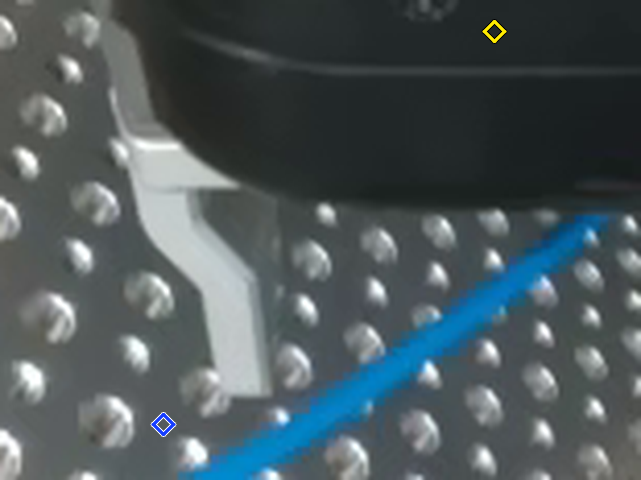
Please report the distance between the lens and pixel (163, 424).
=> 20.3 centimeters.
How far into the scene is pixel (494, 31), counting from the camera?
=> 8.1 centimeters.
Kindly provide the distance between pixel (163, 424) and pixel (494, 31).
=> 13.5 centimeters.
